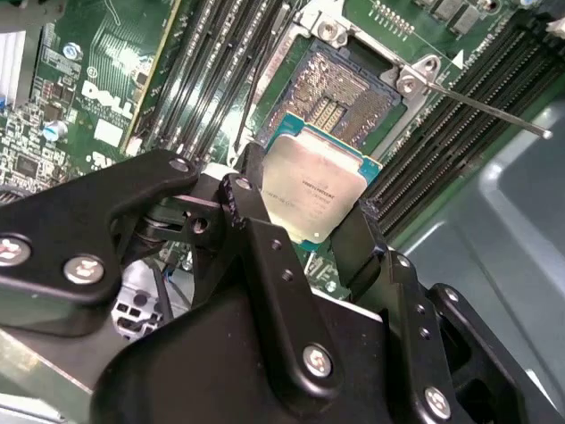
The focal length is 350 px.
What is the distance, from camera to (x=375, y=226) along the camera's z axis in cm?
13.8

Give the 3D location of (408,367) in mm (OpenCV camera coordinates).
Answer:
(26, 32, 73)

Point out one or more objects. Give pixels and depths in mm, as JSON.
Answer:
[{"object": "thin locking lever", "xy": [484, 107], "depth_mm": 129}, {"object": "cpu", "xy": [313, 189], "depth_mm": 145}]

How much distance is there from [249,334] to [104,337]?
0.084 ft

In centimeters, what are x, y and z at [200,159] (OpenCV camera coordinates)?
(-4.5, -2.9, 19.4)

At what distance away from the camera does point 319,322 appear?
2.76 inches

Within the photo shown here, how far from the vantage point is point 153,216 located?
0.099 meters

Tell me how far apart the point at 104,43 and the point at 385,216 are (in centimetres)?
17.4

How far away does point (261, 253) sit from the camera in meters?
0.080

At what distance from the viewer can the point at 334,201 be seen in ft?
0.484

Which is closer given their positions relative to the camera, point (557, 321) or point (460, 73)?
point (557, 321)

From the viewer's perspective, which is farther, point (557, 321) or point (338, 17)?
point (338, 17)

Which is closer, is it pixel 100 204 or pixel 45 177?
pixel 100 204

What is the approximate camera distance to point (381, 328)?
0.091 metres

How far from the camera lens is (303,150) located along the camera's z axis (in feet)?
0.448

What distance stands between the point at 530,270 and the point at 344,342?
114 mm

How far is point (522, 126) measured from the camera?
114mm

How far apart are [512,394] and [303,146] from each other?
3.86 inches
